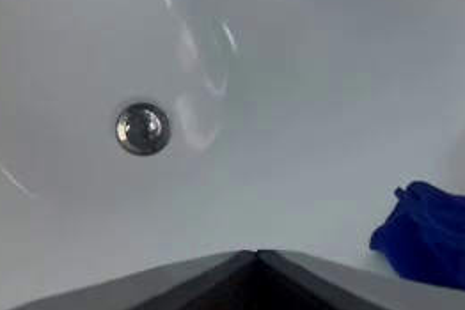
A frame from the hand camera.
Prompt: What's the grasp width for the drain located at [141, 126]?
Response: about 0.072 m

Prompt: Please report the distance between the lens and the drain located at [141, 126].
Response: about 0.332 m

